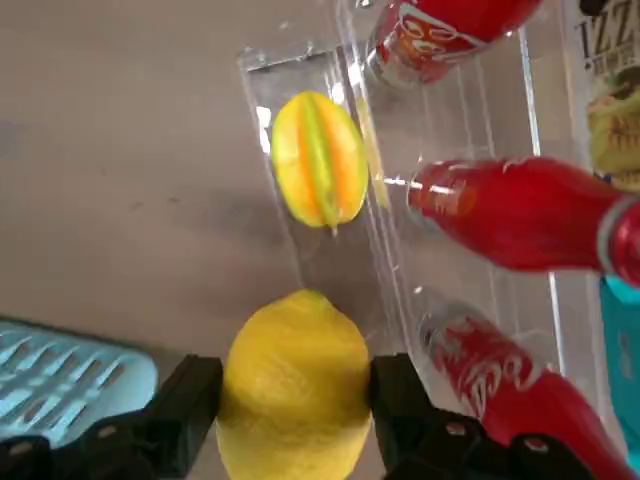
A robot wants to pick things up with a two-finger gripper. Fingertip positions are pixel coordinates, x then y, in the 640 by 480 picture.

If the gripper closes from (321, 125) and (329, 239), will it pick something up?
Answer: No

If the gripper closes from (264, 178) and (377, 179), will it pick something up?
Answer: Yes

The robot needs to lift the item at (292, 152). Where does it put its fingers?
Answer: [[263, 176], [375, 147]]

